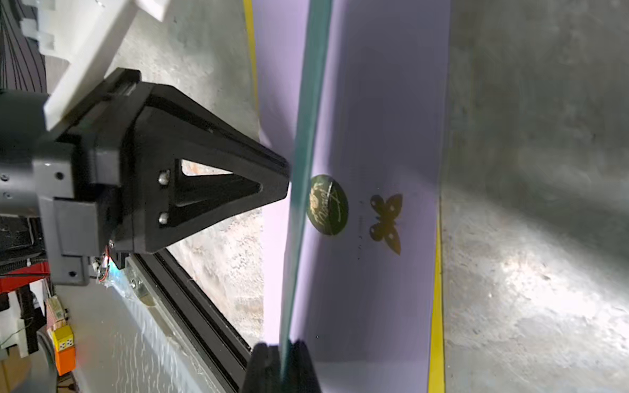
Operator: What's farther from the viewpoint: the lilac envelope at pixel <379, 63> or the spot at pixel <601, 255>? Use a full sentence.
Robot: Of the lilac envelope at pixel <379, 63> and the spot at pixel <601, 255>, the more remote from the camera is the lilac envelope at pixel <379, 63>.
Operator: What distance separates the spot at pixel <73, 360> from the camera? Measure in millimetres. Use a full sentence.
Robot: From the viewpoint of this photo, the spot at pixel <73, 360> is 733mm away.
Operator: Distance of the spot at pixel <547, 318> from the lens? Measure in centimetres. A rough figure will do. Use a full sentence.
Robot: The spot at pixel <547, 318> lies at roughly 14cm from the camera.
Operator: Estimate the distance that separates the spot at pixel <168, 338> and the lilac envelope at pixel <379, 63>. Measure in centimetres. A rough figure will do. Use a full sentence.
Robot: Taking depth into account, the spot at pixel <168, 338> and the lilac envelope at pixel <379, 63> are 32cm apart.
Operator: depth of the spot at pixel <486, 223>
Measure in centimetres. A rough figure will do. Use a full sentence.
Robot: Seen from the camera, the spot at pixel <486, 223> lies at a depth of 14cm.
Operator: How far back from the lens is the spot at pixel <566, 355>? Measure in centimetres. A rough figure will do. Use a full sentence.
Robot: From the viewpoint of this photo, the spot at pixel <566, 355> is 14cm away.
